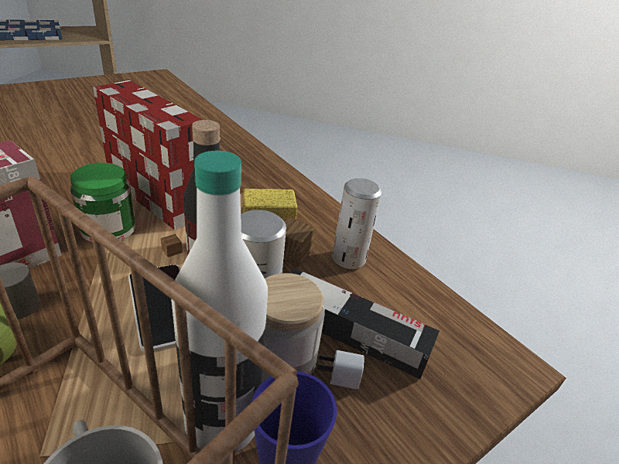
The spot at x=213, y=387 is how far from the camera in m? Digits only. 0.376
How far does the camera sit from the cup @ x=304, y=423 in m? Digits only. 0.443
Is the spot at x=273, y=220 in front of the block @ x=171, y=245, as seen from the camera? yes
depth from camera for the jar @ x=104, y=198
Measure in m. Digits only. 0.630
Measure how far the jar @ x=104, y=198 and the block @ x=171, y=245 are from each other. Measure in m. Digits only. 0.111
